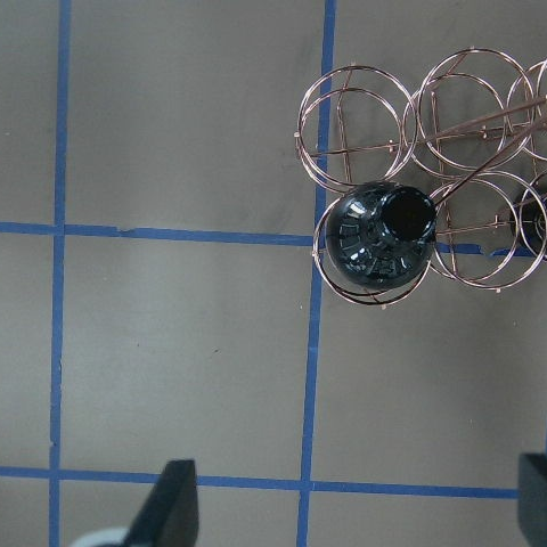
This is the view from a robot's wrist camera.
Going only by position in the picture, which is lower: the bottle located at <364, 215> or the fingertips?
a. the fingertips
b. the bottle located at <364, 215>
a
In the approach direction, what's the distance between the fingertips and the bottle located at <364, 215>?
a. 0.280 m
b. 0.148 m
b
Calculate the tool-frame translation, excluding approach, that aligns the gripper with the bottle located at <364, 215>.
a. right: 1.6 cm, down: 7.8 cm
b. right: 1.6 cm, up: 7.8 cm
b
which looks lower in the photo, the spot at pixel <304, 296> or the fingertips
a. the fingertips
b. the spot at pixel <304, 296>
a
